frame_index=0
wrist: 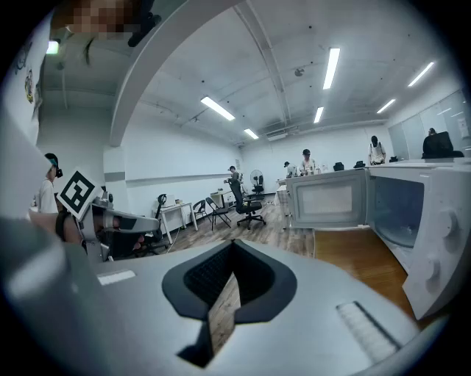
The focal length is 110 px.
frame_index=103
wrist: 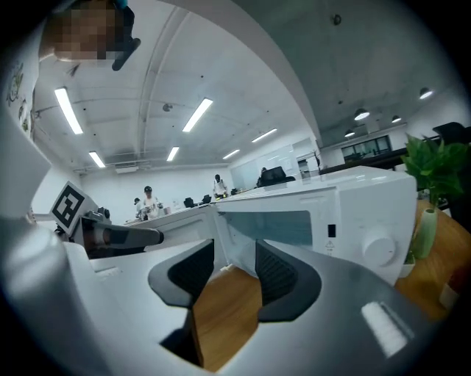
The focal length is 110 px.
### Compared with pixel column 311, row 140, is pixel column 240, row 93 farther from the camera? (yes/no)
no

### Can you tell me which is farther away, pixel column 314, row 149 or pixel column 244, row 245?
pixel column 314, row 149

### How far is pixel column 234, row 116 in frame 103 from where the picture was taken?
3.49 metres

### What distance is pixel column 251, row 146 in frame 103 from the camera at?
5.70 metres

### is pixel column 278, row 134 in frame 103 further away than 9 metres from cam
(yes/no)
no

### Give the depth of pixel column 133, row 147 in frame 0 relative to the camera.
1.87 metres

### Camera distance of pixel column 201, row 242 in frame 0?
1.98 metres

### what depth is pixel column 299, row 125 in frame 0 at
4.25 metres

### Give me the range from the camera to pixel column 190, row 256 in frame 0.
0.07 metres

